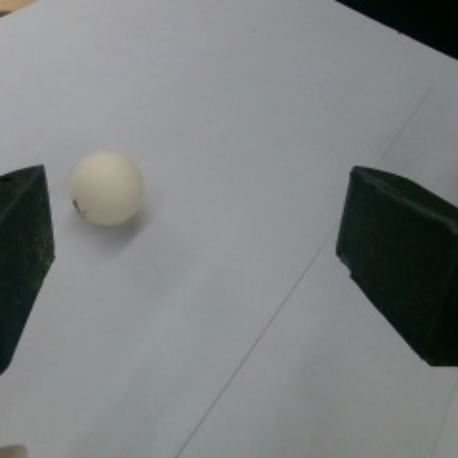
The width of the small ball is 4cm.
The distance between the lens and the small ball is 21cm.
